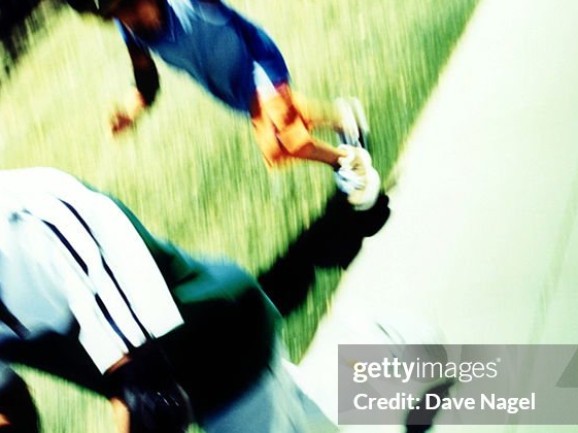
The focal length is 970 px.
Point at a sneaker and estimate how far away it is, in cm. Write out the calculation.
Location: (358, 177)
Opposite edges: (348, 145), (366, 209)
Apparent size = sqrt((366 - 348)^2 + (209 - 145)^2) = 66 px
Real size: about 19.6 cm
Depth = focal length * real size / apparent size = 970 * 19.6 / 66 = 288.1 cm
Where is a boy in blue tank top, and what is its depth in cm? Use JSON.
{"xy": [217, 55], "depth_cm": 260.9}
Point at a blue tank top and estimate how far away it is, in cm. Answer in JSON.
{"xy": [211, 42], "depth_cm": 259.7}
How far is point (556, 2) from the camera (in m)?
3.007
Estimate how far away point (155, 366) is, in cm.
247.7
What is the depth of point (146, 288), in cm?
245.3
